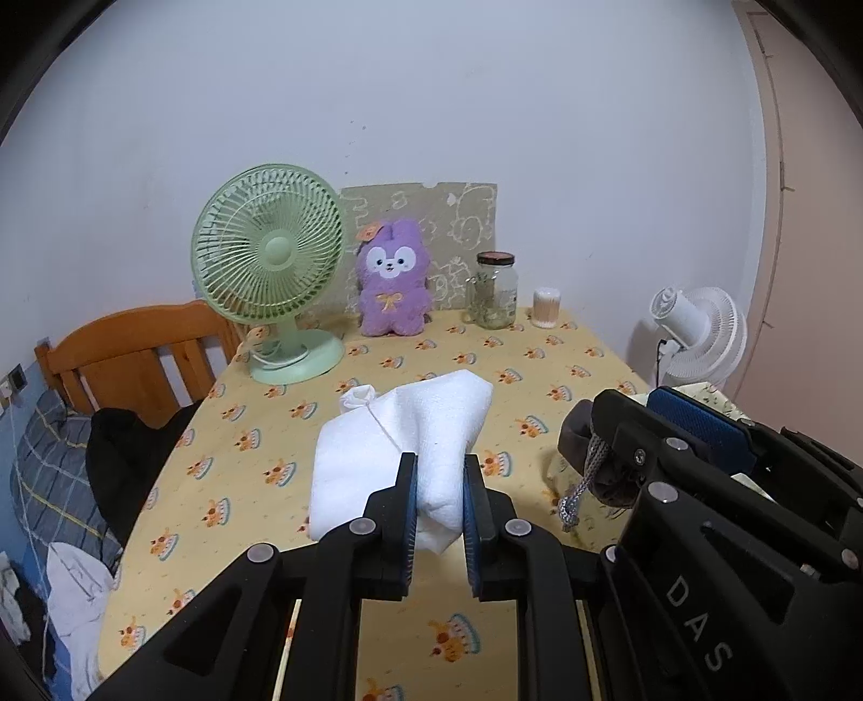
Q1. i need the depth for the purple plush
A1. Roughly 57.6 cm from the viewpoint.

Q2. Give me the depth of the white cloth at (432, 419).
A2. The depth is 11.7 cm.

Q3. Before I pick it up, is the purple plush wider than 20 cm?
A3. no

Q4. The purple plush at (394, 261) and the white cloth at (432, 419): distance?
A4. Approximately 51.6 cm.

